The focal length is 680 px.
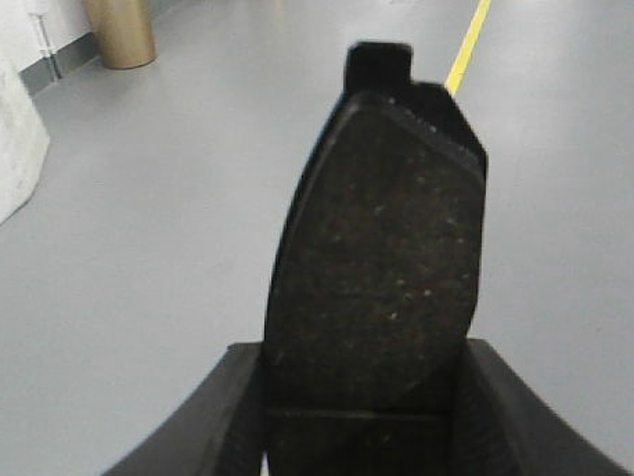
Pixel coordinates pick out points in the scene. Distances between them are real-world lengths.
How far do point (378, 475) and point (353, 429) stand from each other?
0.011 metres

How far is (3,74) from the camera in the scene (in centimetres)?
225.8

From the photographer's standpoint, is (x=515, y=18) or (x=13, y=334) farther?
(x=515, y=18)

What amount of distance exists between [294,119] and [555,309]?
131.6 centimetres

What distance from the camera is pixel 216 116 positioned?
8.737 ft

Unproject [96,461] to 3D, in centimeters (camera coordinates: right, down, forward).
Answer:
(-43.1, 43.9, 139.0)

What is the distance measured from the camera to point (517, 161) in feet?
7.305

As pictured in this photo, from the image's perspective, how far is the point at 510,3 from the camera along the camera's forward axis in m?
3.549

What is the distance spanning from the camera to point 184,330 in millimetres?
1680

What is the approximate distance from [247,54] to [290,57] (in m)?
0.217

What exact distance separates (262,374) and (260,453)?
1.4cm

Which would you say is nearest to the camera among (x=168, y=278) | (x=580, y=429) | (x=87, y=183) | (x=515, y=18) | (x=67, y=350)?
(x=580, y=429)

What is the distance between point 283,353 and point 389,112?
1.80 inches

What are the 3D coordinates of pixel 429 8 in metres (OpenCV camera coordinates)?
(0.595, -1.213, 3.561)

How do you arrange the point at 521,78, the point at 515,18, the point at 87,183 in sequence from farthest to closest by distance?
the point at 515,18 → the point at 521,78 → the point at 87,183

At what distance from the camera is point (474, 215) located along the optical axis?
0.114 m

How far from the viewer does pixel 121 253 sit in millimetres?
1961

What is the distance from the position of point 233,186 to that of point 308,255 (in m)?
2.129

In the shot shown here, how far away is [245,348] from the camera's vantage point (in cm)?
12.8

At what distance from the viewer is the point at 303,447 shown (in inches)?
4.96

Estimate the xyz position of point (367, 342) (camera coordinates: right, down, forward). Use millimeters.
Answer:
(9, 18, 120)

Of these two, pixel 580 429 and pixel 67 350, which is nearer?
pixel 580 429

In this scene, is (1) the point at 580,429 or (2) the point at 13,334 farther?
(2) the point at 13,334
